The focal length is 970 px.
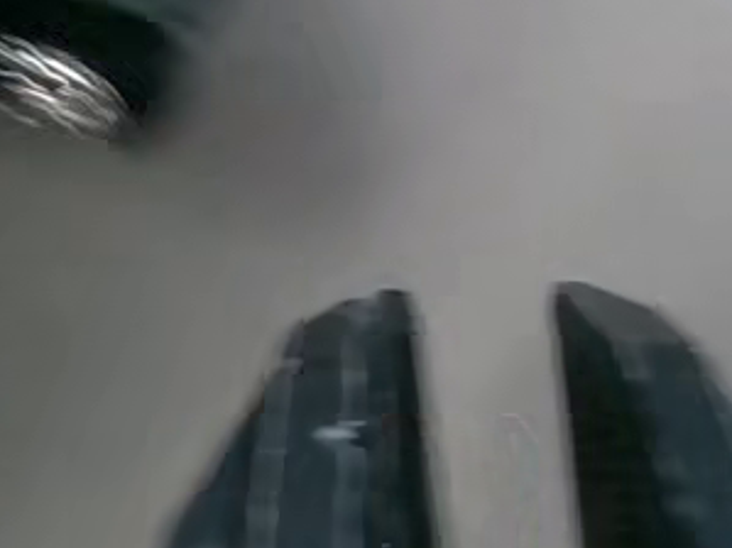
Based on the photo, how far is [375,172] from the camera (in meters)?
0.158

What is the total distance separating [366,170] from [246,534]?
102mm

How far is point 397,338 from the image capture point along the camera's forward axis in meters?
0.081

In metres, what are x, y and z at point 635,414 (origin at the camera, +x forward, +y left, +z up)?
(0.070, -0.019, -0.010)

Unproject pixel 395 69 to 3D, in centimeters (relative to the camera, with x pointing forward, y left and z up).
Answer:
(16.6, -0.5, 3.5)

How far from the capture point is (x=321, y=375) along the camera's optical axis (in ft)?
0.241

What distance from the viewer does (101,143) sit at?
0.154m

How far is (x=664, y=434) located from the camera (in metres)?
0.068

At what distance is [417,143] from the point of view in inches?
6.33

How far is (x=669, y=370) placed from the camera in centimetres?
7.4

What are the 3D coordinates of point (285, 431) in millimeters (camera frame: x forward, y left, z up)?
(68, 6, -11)

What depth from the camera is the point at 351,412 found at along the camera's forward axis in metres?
0.070

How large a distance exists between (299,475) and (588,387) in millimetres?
28

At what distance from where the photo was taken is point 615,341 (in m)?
0.078
